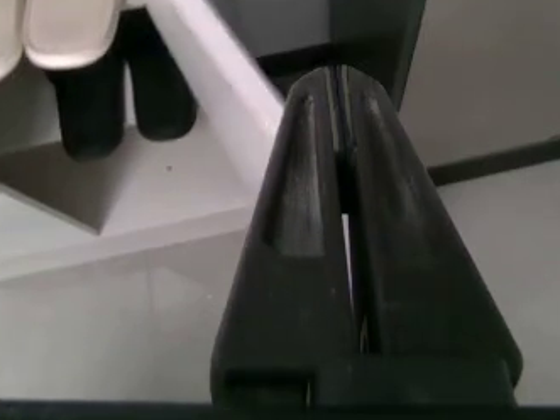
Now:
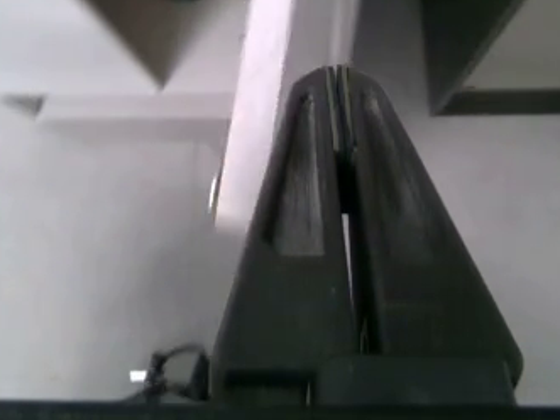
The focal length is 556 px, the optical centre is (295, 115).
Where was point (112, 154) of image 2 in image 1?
[66, 304]
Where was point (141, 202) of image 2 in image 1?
[102, 347]
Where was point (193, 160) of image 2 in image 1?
[149, 287]
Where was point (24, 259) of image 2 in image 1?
out of view
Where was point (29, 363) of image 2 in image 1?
out of view
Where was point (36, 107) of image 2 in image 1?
out of view
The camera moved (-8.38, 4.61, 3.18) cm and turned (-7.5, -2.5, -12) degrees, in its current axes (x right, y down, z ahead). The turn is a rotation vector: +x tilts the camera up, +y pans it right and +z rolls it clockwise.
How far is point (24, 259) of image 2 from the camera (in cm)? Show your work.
Same point in image 1: out of view, so can't triangulate
Estimated depth ≈ 98.8 cm
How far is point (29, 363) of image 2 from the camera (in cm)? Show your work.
Same point in image 1: out of view, so can't triangulate
Estimated depth ≈ 96.3 cm
